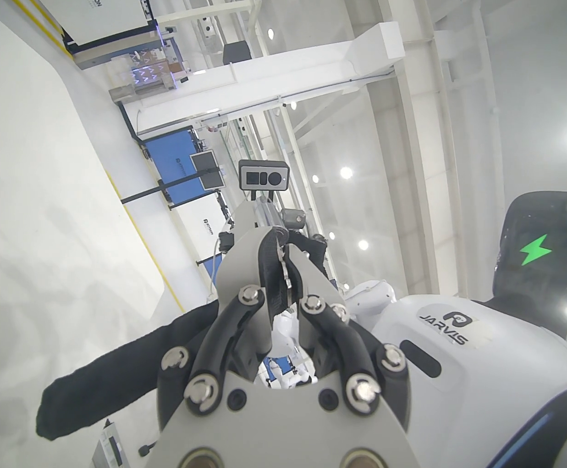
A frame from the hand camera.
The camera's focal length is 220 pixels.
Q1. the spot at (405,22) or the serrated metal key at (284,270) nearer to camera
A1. The serrated metal key at (284,270) is closest.

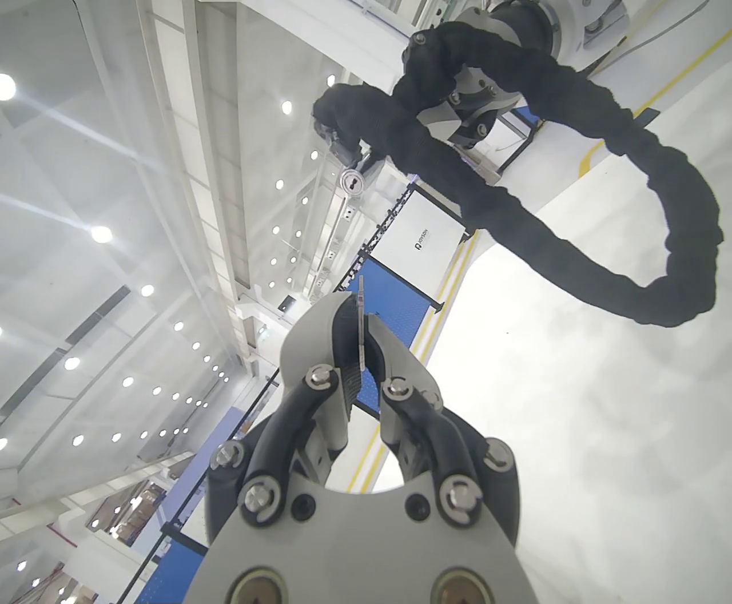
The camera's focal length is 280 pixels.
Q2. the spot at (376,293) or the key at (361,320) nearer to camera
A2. The key at (361,320) is closest.

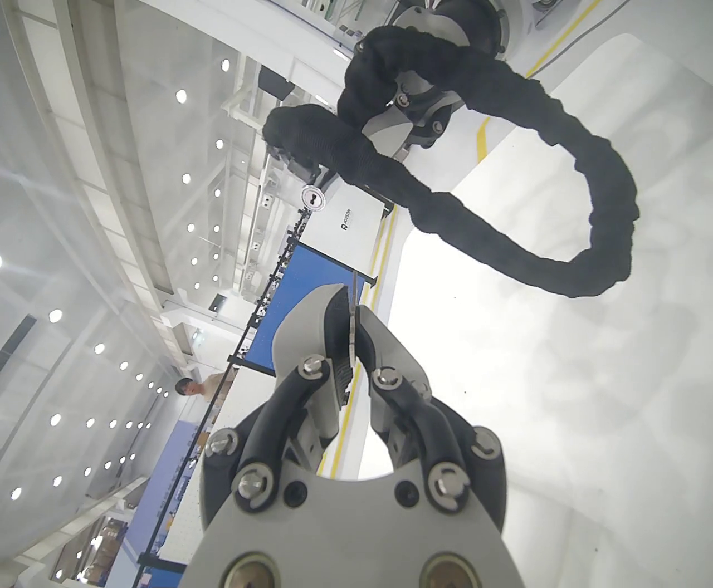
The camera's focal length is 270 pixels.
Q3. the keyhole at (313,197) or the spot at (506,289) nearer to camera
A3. The keyhole at (313,197) is closest.

